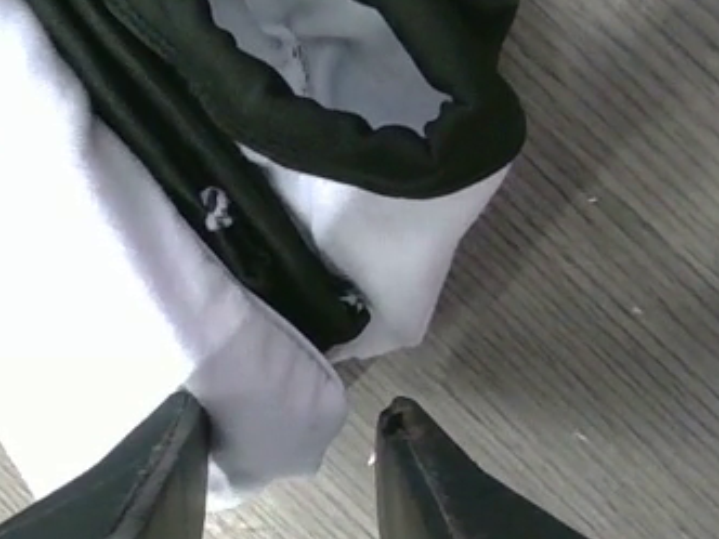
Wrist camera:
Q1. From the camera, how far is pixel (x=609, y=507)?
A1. approximately 0.15 m

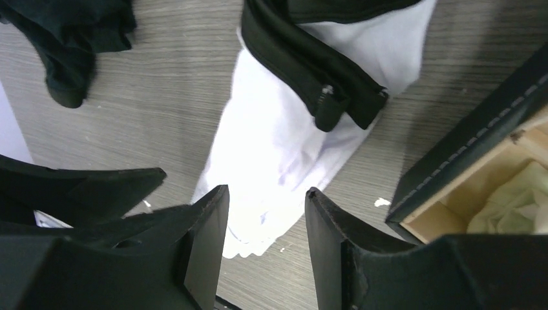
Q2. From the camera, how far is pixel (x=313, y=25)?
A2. approximately 0.14 m

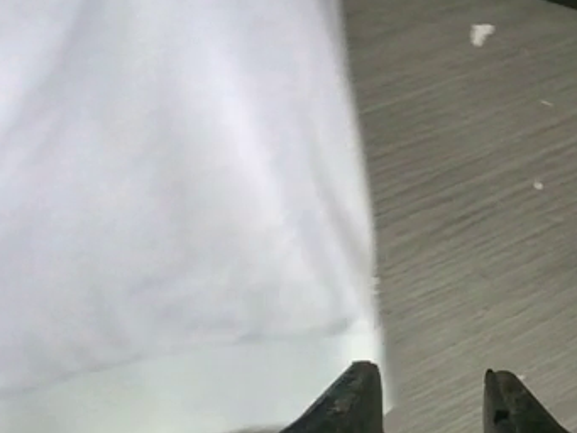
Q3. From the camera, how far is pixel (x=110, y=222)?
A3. approximately 0.26 m

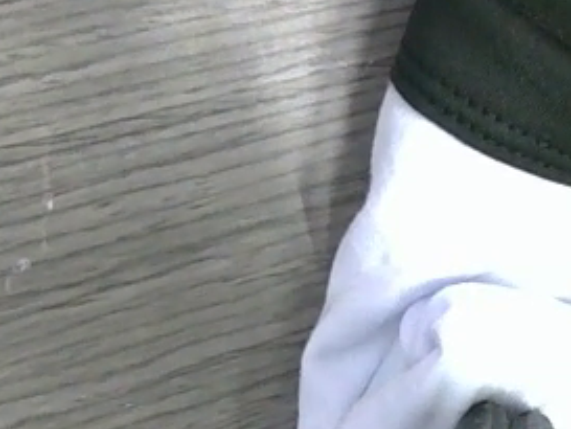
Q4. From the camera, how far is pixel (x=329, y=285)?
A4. approximately 0.15 m

